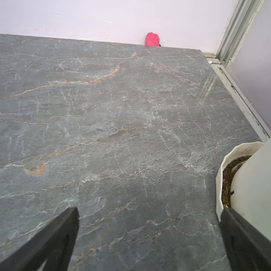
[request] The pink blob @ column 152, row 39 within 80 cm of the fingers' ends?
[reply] yep
